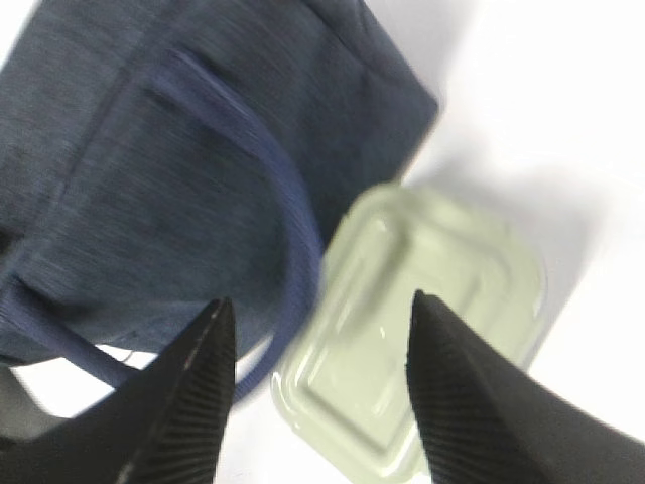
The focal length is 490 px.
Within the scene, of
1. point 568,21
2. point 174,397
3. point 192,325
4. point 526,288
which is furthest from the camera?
point 568,21

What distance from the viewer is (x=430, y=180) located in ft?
0.947

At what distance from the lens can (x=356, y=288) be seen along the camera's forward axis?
0.237 metres

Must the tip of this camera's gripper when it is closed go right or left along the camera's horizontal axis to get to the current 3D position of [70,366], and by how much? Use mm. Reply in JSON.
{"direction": "left", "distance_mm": 233}

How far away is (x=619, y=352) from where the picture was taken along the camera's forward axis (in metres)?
0.224

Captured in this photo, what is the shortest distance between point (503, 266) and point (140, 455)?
172 mm

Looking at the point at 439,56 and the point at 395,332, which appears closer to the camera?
the point at 395,332

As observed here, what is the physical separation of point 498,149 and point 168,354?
22.8 centimetres

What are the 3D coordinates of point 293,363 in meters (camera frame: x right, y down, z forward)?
(-0.016, 0.071, 0.250)

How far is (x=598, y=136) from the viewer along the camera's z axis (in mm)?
247

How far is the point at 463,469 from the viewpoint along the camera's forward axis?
0.082m

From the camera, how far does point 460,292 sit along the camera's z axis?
20.9cm

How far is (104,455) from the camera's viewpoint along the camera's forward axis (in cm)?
6.1

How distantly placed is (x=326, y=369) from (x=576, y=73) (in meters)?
0.198

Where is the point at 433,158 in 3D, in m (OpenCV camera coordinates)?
(0.064, -0.038, 0.290)

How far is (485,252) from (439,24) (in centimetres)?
16.5

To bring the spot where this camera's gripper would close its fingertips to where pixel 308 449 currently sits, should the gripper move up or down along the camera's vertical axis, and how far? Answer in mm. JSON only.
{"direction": "down", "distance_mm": 114}

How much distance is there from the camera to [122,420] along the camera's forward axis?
0.070 meters

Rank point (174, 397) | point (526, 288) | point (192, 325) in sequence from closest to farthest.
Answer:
point (174, 397)
point (192, 325)
point (526, 288)

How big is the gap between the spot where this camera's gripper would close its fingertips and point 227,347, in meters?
0.024

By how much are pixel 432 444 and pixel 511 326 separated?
113mm

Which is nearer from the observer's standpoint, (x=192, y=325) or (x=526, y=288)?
(x=192, y=325)

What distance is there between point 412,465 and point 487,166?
15.6 centimetres

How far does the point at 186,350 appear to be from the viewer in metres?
0.090

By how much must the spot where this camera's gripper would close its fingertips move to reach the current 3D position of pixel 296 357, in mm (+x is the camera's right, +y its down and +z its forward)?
(-13, 42, 128)

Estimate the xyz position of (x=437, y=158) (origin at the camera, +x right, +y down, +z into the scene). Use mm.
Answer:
(66, -38, 289)

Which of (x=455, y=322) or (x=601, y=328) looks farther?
(x=601, y=328)
